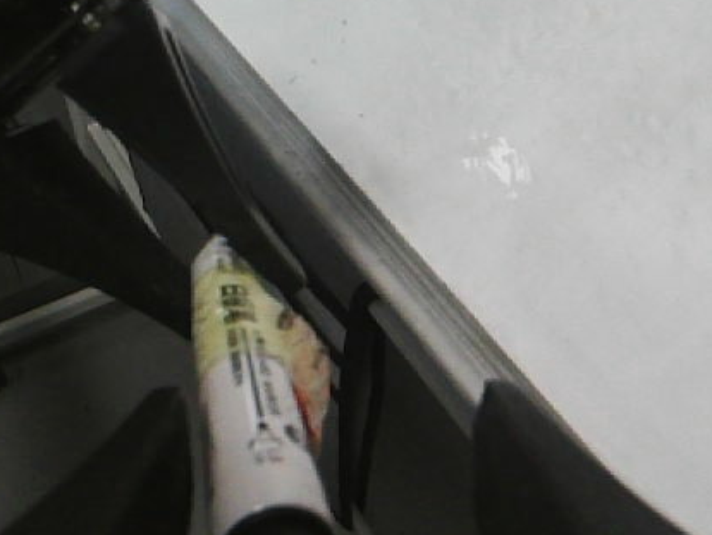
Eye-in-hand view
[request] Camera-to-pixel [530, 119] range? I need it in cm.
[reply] 27.4 cm
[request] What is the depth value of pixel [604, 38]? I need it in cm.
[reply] 26.2 cm
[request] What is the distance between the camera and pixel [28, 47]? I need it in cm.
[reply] 17.5 cm
